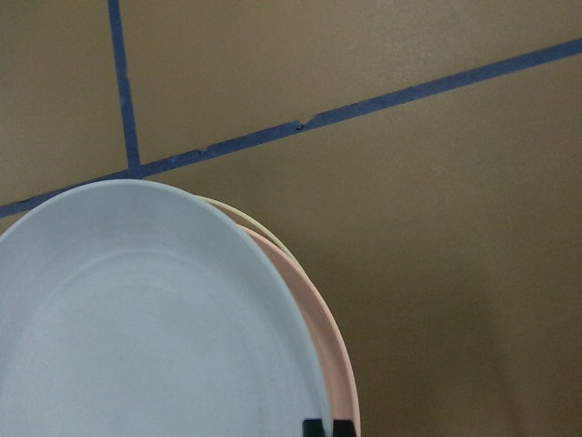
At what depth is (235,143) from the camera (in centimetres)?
30.2

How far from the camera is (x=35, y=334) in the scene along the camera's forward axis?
8.90 inches

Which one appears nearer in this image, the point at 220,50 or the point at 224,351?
the point at 224,351

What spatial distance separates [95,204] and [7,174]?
188 millimetres

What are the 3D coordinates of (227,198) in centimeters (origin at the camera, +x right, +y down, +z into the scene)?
(-4.5, -1.3, 29.3)

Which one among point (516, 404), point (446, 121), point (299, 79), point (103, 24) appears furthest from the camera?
point (103, 24)

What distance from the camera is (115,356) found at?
0.216m

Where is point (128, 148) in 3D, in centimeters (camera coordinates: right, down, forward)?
(-12.4, -5.2, 31.9)

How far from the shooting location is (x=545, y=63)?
268 mm

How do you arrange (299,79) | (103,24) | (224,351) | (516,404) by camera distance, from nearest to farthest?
(224,351) < (516,404) < (299,79) < (103,24)

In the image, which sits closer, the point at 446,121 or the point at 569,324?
the point at 569,324

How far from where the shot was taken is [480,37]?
0.281 meters

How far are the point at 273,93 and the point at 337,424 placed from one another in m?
0.226

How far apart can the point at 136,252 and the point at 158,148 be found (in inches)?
4.74

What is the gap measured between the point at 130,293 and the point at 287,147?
5.52 inches

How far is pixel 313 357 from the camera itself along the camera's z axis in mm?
182

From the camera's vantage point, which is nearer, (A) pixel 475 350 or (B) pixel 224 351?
(B) pixel 224 351

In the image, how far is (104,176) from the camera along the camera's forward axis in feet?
1.054

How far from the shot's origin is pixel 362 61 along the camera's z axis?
11.65 inches

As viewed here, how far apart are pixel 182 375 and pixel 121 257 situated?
0.225 ft

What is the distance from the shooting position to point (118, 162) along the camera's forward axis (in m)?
0.321

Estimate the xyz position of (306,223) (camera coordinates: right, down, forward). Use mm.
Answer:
(9, 4, 278)
